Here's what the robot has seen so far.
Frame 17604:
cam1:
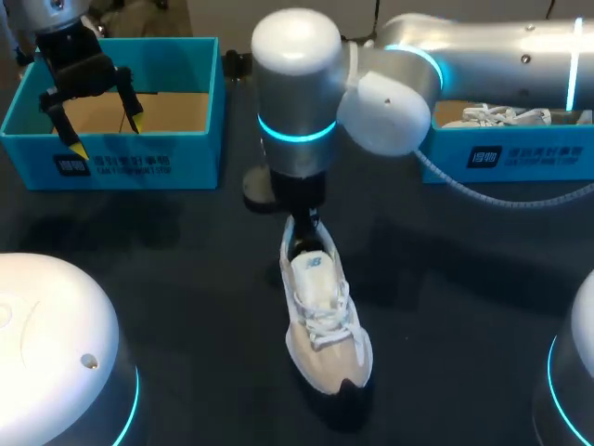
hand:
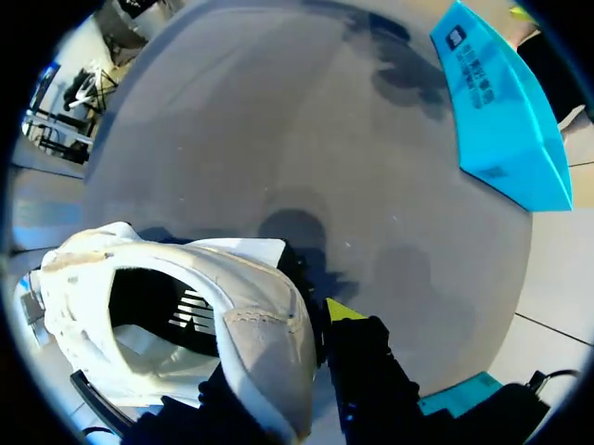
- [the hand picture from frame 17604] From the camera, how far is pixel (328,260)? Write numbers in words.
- One hundred ninety-eight millimetres.
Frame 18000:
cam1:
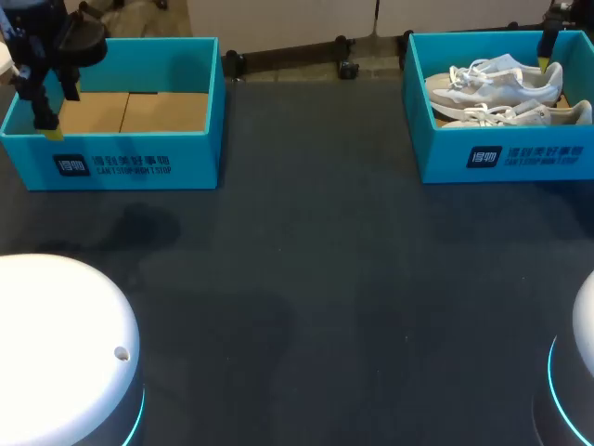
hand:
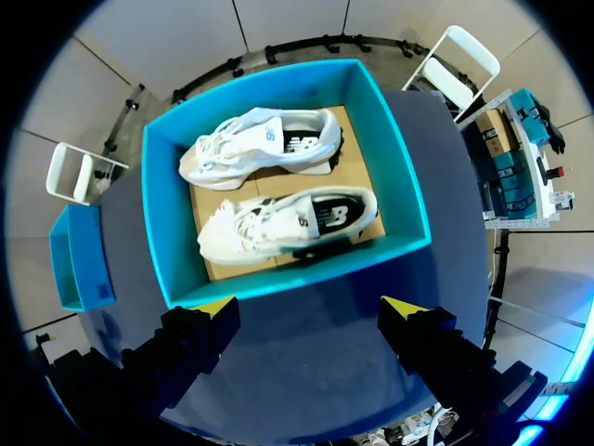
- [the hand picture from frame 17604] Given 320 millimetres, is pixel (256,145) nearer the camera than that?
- Yes.
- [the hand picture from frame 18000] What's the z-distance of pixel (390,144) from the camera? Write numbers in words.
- Two hundred forty-one millimetres.
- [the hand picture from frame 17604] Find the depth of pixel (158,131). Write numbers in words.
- One hundred seventy-nine millimetres.
